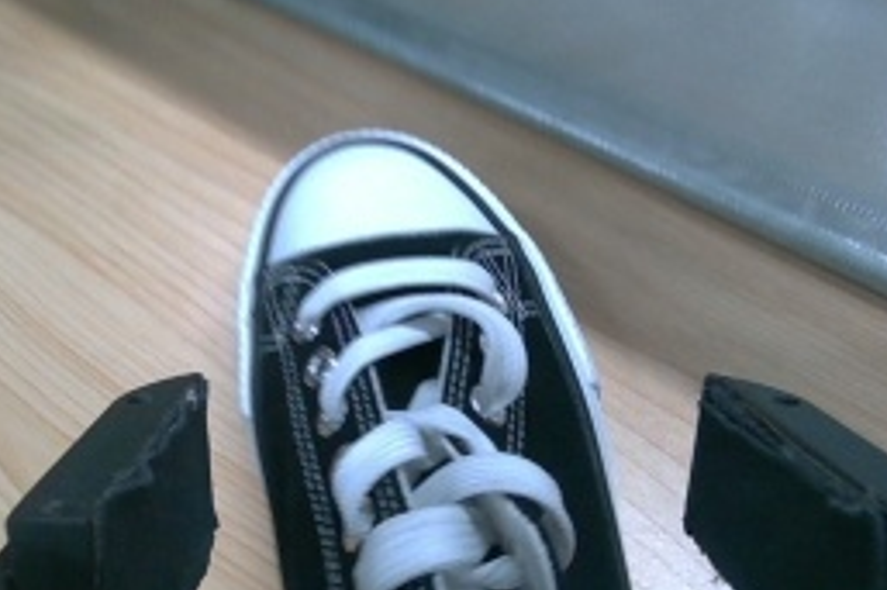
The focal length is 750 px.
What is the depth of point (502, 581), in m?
0.138
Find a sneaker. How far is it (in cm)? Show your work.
Position in the image: (419, 395)
Edges: (275, 503), (601, 444)
Apparent size = √((601 − 275)² + (503 − 444)²) = 331 px
Actual size ≈ 7.1 cm
Depth = focal length × actual size ÷ apparent size = 750 × 7.1 ÷ 331 = 16.1 cm
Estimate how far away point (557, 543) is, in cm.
14.4
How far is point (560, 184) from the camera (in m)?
0.254
